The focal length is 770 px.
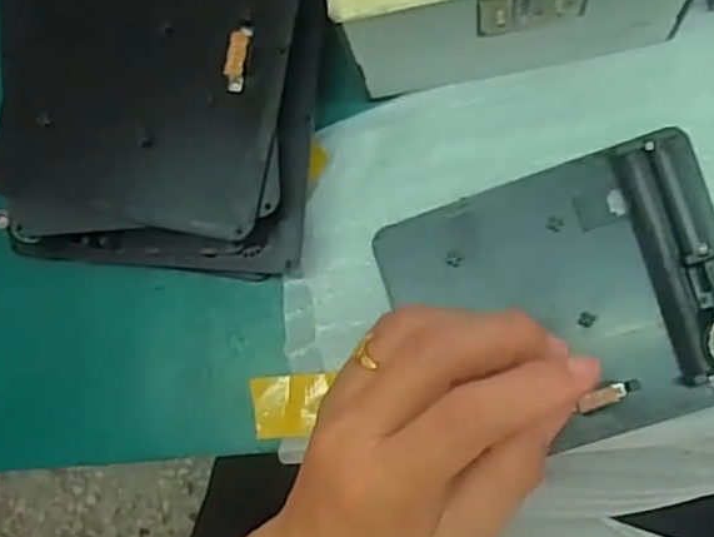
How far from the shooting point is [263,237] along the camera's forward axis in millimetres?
314

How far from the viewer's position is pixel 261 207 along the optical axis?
29.6cm

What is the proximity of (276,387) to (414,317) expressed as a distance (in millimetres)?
93

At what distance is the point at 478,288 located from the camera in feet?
1.055

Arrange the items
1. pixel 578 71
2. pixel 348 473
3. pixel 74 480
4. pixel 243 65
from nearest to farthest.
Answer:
pixel 348 473
pixel 243 65
pixel 578 71
pixel 74 480

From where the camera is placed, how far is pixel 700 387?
0.300 metres

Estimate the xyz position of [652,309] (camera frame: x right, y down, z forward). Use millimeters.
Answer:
(120, 17, 311)

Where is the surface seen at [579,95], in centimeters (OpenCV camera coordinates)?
(9.2, -6.9, 32.6)

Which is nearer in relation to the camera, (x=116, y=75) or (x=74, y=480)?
(x=116, y=75)

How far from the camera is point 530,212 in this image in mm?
322

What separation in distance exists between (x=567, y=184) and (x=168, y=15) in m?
0.169

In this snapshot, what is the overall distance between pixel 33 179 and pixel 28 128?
19 mm

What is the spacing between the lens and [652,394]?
11.99 inches

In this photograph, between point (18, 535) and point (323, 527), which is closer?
point (323, 527)

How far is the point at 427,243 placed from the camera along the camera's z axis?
1.073 feet

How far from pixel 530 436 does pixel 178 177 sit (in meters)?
0.161

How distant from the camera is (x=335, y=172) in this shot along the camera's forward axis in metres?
0.334

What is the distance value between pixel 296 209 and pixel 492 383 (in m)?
0.120

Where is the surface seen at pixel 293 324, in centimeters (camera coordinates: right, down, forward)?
(-2.7, 2.5, 33.3)

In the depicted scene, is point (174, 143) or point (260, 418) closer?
point (174, 143)

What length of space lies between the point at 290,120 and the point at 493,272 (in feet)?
0.333

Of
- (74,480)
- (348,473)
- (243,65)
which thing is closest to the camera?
(348,473)

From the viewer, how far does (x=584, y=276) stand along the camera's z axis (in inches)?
12.48
